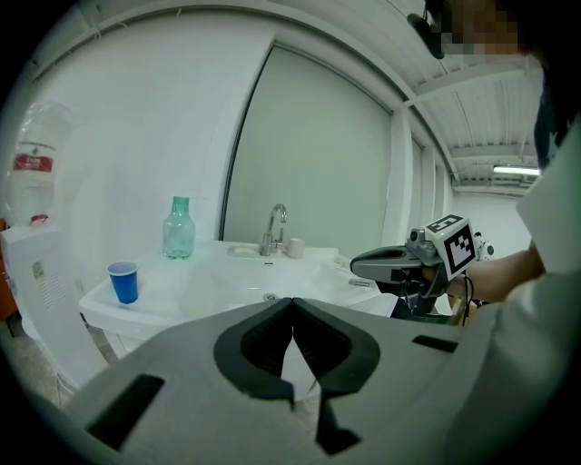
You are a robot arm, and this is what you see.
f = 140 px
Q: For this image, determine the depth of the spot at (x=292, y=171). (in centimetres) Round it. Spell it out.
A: Eighty-six centimetres
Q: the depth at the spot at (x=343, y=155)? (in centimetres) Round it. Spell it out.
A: One hundred centimetres
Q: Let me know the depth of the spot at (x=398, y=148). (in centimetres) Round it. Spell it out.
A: One hundred nineteen centimetres
